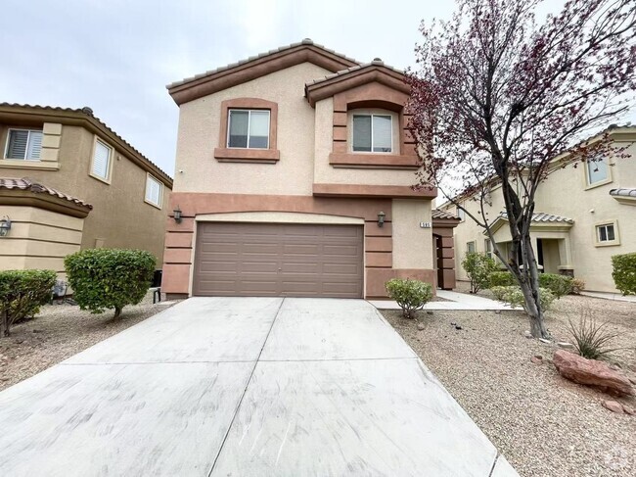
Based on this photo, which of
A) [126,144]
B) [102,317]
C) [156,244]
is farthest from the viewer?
[156,244]

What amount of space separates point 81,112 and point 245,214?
21.2 ft

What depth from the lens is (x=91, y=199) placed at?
932 centimetres

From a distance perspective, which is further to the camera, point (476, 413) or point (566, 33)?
point (566, 33)

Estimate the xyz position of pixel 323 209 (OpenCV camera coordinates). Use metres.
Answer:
(0.17, -0.91, 8.25)

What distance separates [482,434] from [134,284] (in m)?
6.31

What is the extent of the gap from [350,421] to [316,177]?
658 centimetres

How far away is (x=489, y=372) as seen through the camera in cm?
354

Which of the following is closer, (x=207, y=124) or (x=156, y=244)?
(x=207, y=124)

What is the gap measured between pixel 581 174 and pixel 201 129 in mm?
16276

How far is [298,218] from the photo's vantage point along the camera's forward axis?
8.23 metres

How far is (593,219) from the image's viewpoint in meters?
11.7

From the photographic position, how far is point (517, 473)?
195 centimetres

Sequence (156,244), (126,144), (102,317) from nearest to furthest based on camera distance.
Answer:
(102,317) → (126,144) → (156,244)

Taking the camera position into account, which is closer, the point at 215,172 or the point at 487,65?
the point at 487,65

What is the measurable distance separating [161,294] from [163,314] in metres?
2.16

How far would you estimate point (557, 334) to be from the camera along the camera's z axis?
5105 millimetres

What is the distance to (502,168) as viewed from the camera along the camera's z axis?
5.17 metres

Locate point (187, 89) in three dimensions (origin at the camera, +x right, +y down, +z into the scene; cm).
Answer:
(-417, -475, 851)

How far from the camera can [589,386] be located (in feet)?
10.3

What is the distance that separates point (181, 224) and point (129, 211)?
5226 mm

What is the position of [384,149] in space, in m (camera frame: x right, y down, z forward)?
(2.09, -2.81, 8.42)

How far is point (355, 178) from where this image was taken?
26.5ft
